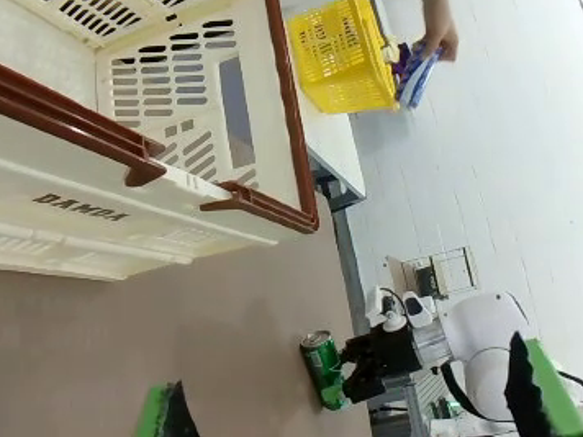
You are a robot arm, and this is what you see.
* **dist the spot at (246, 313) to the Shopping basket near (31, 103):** 0.62 metres
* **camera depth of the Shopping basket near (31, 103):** 0.19 metres
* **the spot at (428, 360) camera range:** 0.89 metres
